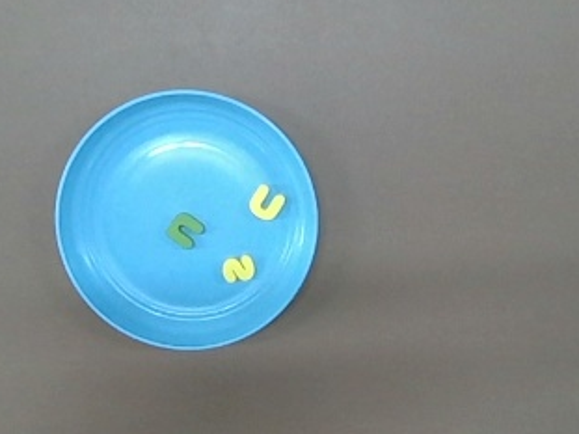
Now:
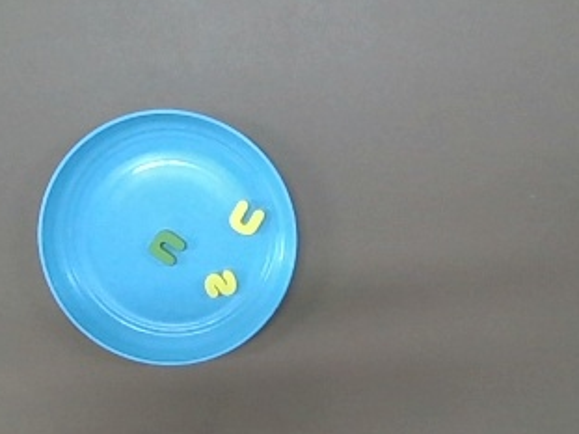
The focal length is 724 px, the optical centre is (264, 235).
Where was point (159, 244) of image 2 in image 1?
[177, 227]
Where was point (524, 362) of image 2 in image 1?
[542, 356]
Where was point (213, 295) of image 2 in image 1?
[230, 280]
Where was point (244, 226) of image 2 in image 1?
[264, 211]
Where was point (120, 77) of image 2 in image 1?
[142, 56]
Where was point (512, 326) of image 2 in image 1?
[532, 320]
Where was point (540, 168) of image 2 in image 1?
[566, 160]
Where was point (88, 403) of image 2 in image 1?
[100, 386]
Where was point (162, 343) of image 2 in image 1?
[178, 327]
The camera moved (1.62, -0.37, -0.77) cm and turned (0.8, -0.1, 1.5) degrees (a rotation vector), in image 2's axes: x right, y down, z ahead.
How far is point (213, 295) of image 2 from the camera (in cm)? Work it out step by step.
In image 1: (230, 280)
Lens distortion: small
Without the rotation = (230, 280) rotated by (-0.8, 0.1, -1.5) degrees = (233, 291)
Parallax in x = 233 - 213 = 20 px
Pixels from centre = 233 - 264 = -31 px
Depth = (focal length · move right - pixels from centre · move ahead) / parallax = (724 · 1.62 - (-31) · (-0.77)) / 20 = (1172.88 - 23.87) / 20 = 1149.01 / 20 = 57.5 cm
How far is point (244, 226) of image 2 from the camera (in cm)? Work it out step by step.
In image 1: (264, 211)
Lens distortion: small
Without the rotation = (264, 211) rotated by (-0.8, 0.1, -1.5) degrees = (265, 221)
Parallax in x = 265 - 244 = 21 px
Pixels from centre = 265 - 264 = 1 px
Depth = (focal length · move right - pixels from centre · move ahead) / parallax = (724 · 1.62 - 1 · (-0.77)) / 21 = (1172.88 - (-0.77)) / 21 = 1173.65 / 21 = 55.9 cm
